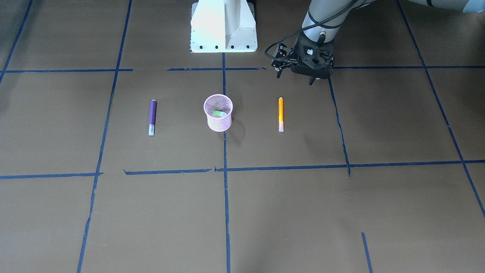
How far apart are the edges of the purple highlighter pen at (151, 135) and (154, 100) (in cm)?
13.2
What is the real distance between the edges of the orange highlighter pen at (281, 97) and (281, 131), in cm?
13.1
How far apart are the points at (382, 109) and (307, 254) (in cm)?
58.3
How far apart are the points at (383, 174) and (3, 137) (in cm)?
123.5
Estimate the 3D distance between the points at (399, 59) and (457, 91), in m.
0.246
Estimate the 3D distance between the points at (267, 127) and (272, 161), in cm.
12.1
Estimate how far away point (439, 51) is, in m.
1.078
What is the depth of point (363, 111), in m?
0.952
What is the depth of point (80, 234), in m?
0.738
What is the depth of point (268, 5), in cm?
114.3
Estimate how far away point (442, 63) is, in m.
1.065
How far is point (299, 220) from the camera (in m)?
0.779
